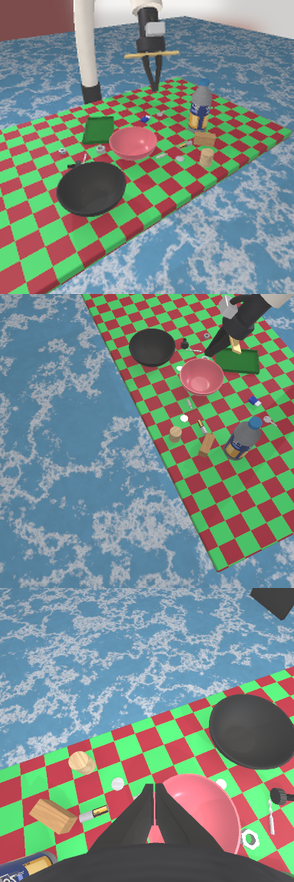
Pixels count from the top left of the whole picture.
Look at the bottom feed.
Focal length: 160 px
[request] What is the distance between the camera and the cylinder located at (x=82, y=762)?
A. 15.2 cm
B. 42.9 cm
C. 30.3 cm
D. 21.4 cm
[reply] C. 30.3 cm
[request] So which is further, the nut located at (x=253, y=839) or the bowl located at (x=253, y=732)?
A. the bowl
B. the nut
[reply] A. the bowl
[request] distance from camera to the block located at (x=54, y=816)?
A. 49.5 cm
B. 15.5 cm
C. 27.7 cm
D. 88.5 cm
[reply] C. 27.7 cm
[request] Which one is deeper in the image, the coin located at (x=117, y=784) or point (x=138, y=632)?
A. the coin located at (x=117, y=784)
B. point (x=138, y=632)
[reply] B. point (x=138, y=632)
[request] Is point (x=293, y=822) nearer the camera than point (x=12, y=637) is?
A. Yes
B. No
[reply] A. Yes
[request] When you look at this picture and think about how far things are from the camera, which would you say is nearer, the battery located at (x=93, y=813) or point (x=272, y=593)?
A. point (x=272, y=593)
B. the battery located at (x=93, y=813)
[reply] B. the battery located at (x=93, y=813)
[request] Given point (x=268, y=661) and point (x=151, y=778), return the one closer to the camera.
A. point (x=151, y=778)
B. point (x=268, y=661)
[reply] A. point (x=151, y=778)
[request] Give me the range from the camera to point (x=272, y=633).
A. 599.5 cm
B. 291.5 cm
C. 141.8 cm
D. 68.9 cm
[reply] C. 141.8 cm
